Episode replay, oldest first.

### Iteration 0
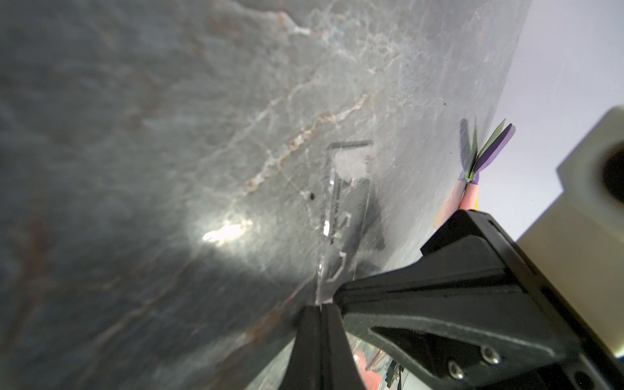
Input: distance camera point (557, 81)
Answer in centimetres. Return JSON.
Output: {"value_cm": 37.0}
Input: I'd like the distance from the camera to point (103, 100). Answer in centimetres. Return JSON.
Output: {"value_cm": 3.1}

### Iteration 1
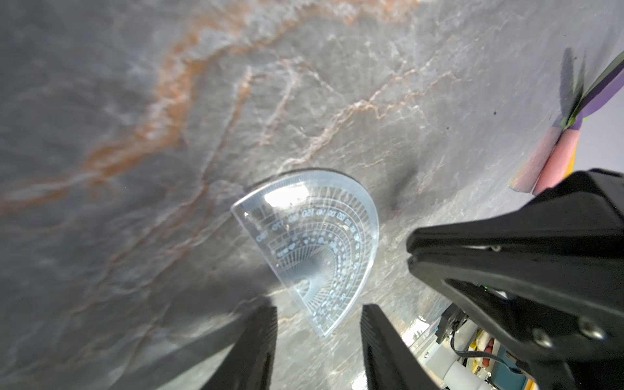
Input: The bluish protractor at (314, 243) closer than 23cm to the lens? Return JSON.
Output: {"value": true}
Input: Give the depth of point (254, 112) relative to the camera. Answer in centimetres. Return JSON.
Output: {"value_cm": 6.2}

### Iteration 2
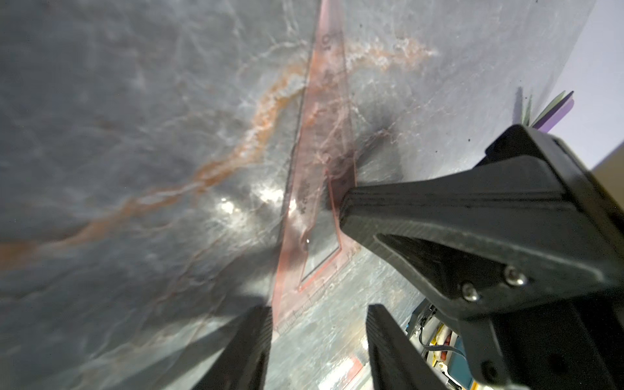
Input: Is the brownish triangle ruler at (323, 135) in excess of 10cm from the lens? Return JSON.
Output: {"value": false}
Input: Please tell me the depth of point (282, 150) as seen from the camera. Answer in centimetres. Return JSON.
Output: {"value_cm": 7.1}
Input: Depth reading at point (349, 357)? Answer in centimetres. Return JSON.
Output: {"value_cm": 20.5}
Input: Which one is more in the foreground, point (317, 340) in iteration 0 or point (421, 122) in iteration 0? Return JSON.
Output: {"value": "point (317, 340) in iteration 0"}
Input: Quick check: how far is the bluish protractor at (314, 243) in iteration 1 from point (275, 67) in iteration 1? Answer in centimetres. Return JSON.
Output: {"value_cm": 6.5}
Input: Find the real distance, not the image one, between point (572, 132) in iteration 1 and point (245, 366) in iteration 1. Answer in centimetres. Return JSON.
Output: {"value_cm": 49.7}
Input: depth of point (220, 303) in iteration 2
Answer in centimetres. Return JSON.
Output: {"value_cm": 7.9}
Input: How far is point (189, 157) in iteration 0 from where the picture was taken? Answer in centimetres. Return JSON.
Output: {"value_cm": 4.1}
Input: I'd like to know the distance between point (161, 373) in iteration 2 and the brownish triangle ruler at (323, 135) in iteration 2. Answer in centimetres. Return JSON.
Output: {"value_cm": 9.5}
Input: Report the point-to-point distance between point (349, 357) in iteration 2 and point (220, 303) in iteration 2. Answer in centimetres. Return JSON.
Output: {"value_cm": 17.8}
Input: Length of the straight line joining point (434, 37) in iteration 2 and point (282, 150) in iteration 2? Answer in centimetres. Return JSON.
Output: {"value_cm": 9.0}
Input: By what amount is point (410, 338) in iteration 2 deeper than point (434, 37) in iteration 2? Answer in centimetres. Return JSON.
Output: {"value_cm": 28.5}
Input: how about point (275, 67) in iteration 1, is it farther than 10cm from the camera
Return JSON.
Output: {"value": false}
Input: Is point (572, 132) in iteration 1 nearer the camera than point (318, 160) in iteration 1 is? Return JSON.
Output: {"value": false}
